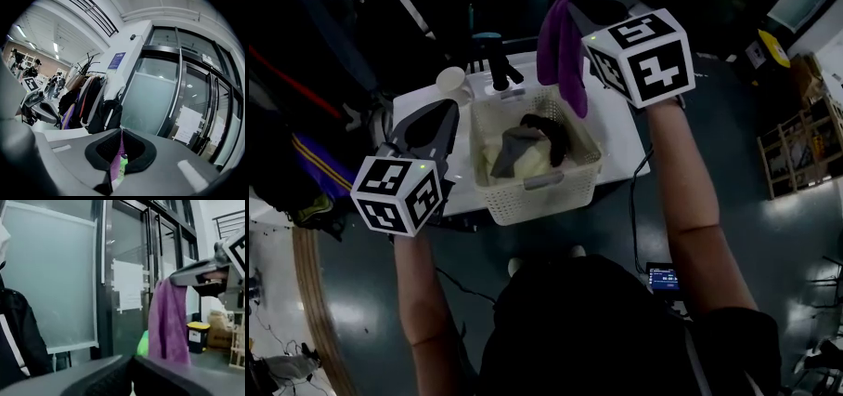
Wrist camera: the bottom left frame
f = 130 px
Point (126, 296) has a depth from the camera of 148.2 centimeters.
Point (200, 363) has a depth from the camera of 180.2 centimeters.
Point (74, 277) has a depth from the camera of 115.1 centimeters.
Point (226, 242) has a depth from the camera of 16.6 centimeters.
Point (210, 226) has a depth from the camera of 307.3 centimeters.
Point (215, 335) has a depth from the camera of 221.8 centimeters.
